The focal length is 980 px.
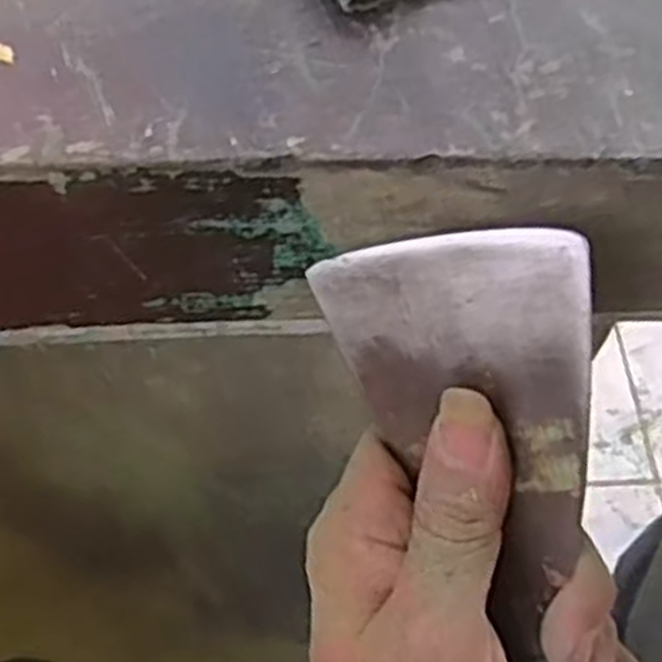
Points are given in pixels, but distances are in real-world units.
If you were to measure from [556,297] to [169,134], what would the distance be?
0.096 metres

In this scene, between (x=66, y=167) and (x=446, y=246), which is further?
(x=446, y=246)

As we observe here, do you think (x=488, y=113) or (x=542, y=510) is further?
(x=542, y=510)

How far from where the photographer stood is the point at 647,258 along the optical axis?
0.830ft

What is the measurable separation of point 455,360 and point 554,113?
2.54 inches

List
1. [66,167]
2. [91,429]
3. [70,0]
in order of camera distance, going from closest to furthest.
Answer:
[66,167]
[70,0]
[91,429]

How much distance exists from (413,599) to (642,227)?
105 mm

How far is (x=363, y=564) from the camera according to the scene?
0.799 feet

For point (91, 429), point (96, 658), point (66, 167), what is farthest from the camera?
point (96, 658)

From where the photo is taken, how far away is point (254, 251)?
0.242 metres

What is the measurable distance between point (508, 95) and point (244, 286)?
0.084m

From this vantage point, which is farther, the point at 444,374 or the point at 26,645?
the point at 26,645

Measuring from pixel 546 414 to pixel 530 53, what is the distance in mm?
87

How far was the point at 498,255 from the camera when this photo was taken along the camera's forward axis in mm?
230

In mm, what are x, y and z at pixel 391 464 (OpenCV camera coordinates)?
(16, 34, 255)

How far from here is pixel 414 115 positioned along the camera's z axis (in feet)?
0.716

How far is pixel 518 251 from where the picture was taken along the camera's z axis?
0.746 feet

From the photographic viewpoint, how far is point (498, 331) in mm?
236

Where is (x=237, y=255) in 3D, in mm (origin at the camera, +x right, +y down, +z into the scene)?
(-23, -19, 244)

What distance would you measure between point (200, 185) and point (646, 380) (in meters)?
1.098

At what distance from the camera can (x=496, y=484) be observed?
241mm

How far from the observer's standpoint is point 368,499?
0.822ft

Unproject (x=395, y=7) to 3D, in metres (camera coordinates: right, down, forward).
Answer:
(0.016, -0.079, 0.235)
